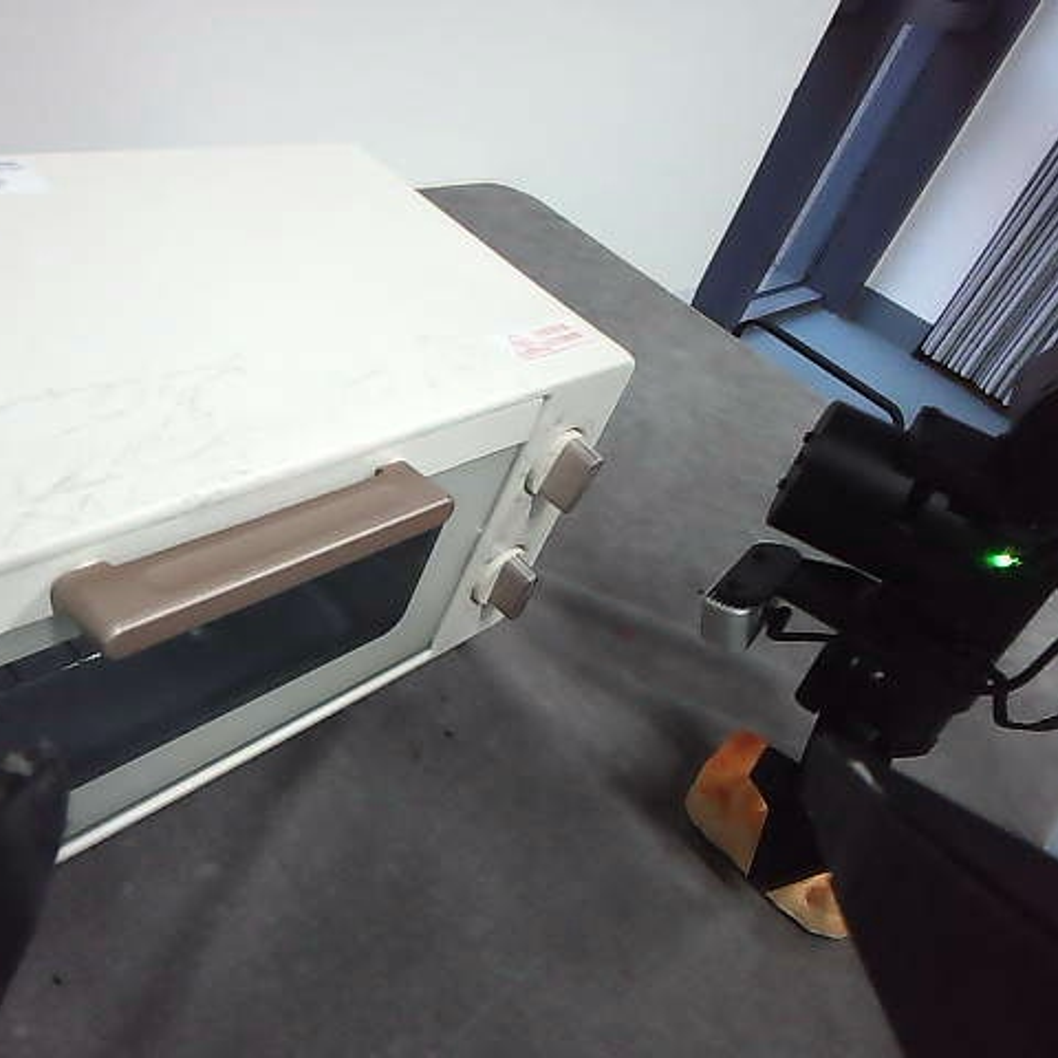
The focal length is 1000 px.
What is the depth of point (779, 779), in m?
0.501
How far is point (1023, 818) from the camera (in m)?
0.612
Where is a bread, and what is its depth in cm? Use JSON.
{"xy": [732, 796], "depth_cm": 50.4}
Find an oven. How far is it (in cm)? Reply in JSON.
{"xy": [117, 375], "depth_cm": 32.3}
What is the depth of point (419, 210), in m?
0.496
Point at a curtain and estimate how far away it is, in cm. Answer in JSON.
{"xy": [1041, 221], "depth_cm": 292.5}
